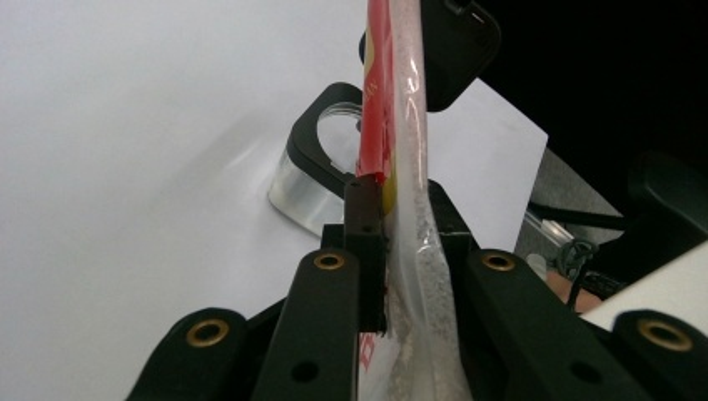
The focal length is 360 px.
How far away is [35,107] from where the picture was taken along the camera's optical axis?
24.1cm

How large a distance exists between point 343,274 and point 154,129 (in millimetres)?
251

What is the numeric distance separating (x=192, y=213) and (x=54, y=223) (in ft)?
0.253

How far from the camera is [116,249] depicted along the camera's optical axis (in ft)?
0.734

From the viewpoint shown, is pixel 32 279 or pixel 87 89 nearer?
pixel 32 279

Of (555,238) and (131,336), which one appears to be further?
(555,238)

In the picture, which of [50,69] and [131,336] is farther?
[50,69]

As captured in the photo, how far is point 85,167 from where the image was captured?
237mm

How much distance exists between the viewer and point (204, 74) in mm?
302

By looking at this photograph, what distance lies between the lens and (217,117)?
11.42 inches

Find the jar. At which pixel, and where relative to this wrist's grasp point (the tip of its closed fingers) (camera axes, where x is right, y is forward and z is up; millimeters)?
[313, 176], offset (-34, 106, 17)

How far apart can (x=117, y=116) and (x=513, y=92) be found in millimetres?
1180

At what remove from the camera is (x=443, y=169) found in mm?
362

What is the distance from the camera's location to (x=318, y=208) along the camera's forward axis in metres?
0.246

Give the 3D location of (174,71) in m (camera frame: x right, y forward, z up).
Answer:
(-0.146, 0.293, 0.105)

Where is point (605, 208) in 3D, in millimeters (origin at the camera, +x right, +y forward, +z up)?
(1007, 1443, -29)

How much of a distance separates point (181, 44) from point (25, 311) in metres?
0.224

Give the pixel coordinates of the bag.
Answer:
[409, 167]

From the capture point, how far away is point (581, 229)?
141.4 cm
